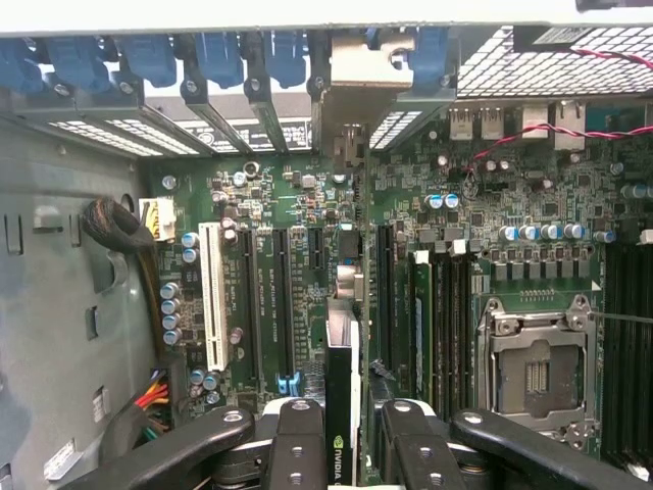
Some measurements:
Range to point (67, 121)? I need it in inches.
5.5 in
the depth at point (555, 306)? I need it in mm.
249 mm
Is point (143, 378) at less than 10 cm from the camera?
no
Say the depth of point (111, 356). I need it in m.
0.198 m
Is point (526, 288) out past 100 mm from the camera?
yes
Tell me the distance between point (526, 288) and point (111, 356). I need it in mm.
238 mm
